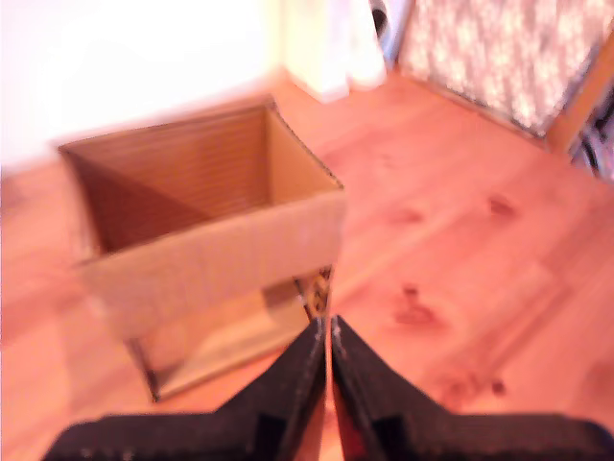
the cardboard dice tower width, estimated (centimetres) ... 14.8
